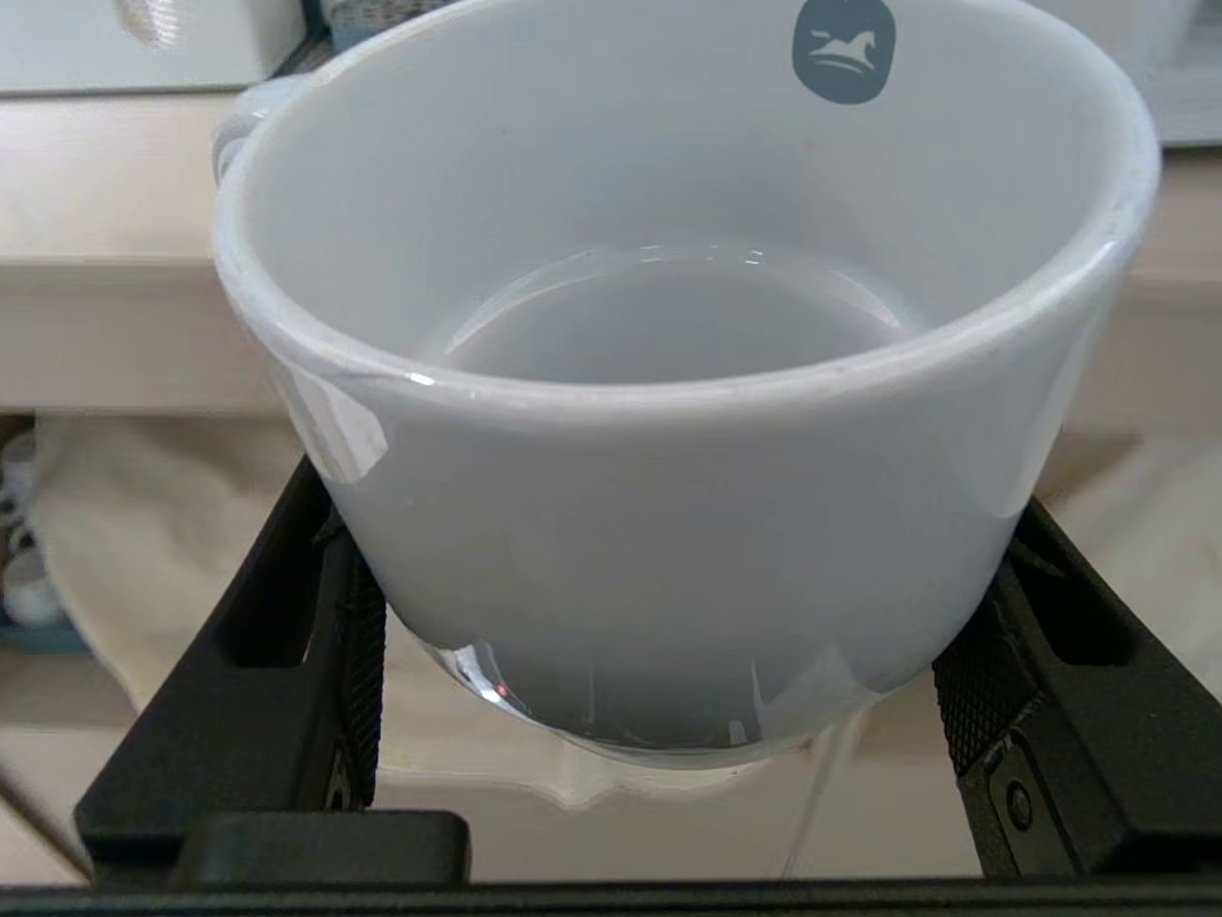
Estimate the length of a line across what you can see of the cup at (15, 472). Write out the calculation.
Actual size ≈ 10.0 cm
Opposite edges: (1, 526), (27, 431)
Apparent size = √((27 - 1)² + (526 - 431)²) = 98 px
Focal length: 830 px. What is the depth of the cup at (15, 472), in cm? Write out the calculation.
Distance = focal length · actual size / apparent size = 830 · 10.0 / 98 = 84.7 cm
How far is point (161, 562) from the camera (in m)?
0.751
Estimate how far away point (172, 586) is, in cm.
75.5
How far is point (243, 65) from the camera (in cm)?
60.0
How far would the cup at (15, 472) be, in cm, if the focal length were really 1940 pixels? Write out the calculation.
Distance = focal length · actual size / apparent size = 1940 · 10.0 / 98 = 198.0 cm
